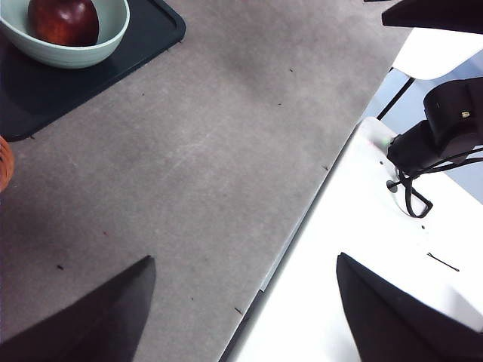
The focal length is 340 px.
If the bowl located at x=113, y=11 were shoved to the right across the picture, would it head toward the edge or the middle?
Answer: The middle
Which edge of the red apple, left or right as the camera sees it, should a person grab to hold it at the end nearest the gripper?
Answer: Right
Would swinging the camera left bring the red apple closer to the middle of the image?
Answer: Yes
